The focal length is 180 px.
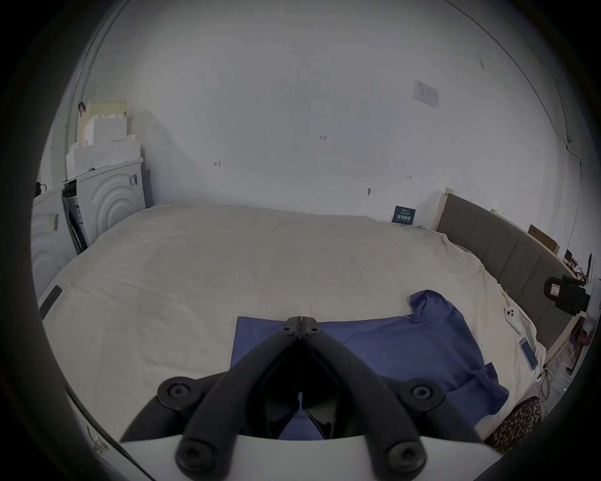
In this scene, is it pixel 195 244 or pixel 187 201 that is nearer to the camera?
pixel 195 244

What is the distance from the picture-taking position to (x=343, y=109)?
830 millimetres

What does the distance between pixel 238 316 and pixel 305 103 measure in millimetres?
1076

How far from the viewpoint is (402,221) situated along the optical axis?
1.137 metres

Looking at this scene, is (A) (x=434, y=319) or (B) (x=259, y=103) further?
(B) (x=259, y=103)

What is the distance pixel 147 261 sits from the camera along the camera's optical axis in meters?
0.446

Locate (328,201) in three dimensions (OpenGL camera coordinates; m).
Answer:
(0.173, 0.250, -1.086)

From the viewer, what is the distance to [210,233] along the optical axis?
0.666 meters

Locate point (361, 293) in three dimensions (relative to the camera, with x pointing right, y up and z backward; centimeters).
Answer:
(17.1, -14.9, -46.6)

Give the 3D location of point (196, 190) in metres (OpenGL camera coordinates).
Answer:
(-0.720, 0.350, -1.056)

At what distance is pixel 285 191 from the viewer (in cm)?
106.3

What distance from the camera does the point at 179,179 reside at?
1.018 meters

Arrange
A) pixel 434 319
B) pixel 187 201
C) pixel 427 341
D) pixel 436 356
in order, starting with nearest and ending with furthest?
1. pixel 436 356
2. pixel 427 341
3. pixel 434 319
4. pixel 187 201

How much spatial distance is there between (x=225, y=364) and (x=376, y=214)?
1.155 metres

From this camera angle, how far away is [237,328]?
0.327 meters

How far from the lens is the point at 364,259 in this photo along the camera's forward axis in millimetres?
627

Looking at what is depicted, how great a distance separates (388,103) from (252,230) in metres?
1.094

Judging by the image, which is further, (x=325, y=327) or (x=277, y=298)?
(x=277, y=298)

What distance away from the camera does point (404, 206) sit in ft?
3.573

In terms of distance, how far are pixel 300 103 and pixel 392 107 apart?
57.1 centimetres

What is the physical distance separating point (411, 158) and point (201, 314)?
132.8 centimetres

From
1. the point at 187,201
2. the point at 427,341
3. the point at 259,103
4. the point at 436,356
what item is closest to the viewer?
the point at 436,356

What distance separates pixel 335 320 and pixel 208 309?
0.971 ft
